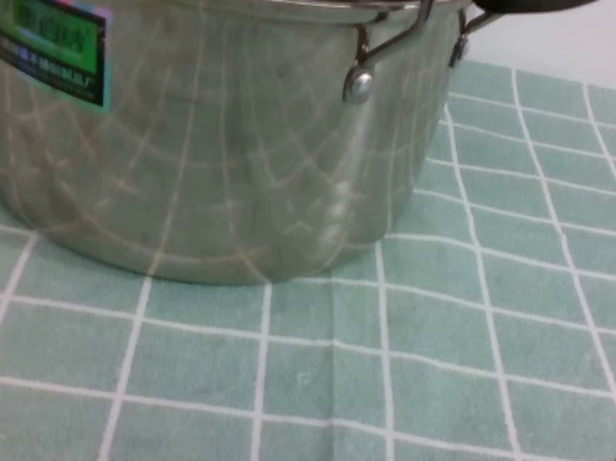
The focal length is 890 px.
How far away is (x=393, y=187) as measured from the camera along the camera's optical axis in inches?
15.43

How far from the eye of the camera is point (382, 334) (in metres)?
0.365

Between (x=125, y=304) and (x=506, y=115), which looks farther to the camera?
(x=506, y=115)

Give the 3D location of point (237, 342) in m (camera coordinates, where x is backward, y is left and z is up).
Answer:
(-0.342, 0.027, -0.043)

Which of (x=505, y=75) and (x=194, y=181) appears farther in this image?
(x=505, y=75)

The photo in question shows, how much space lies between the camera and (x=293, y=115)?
12.78 inches

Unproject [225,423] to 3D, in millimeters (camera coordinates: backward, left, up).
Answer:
(-310, 29, -68)

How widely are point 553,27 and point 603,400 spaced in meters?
0.300

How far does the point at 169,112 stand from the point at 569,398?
0.194m

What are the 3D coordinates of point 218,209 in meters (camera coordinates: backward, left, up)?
(-0.344, 0.034, 0.008)

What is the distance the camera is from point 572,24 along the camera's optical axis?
0.581 meters

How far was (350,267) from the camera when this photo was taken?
0.394 metres

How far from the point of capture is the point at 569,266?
0.433 metres

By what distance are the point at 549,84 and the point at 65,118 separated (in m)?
0.363

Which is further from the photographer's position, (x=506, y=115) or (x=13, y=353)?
(x=506, y=115)

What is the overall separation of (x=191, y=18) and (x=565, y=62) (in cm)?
37.1

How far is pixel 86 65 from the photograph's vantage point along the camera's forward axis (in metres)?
0.310

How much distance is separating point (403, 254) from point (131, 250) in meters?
0.128

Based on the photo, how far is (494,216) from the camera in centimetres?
45.4

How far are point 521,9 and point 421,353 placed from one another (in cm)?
14.9

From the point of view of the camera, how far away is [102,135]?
12.86 inches
